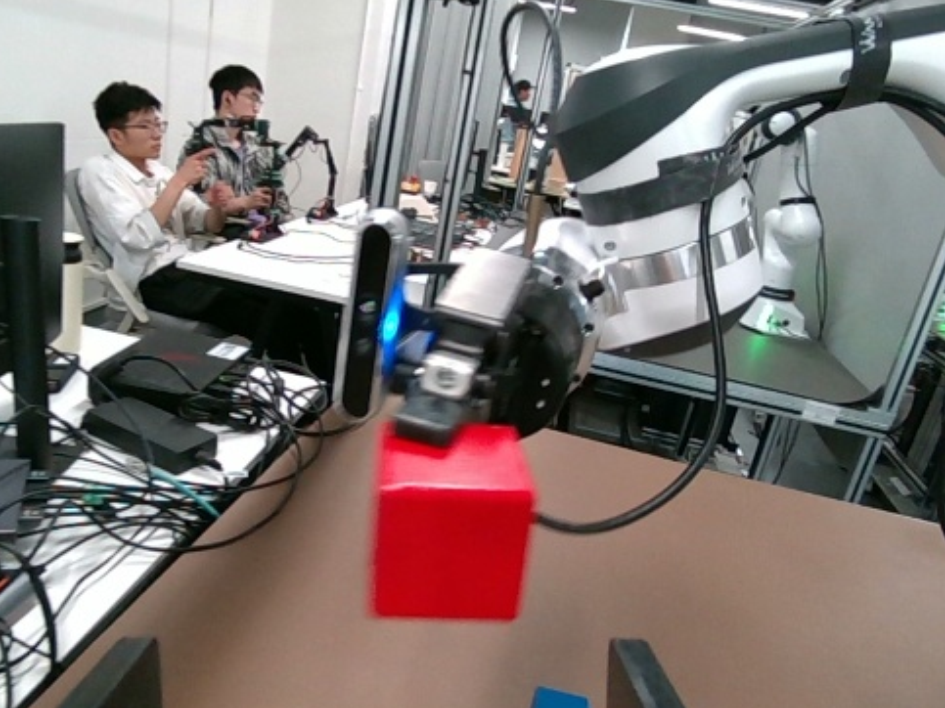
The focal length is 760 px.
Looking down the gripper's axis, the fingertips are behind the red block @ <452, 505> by 7 inches.
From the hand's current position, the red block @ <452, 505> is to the right.
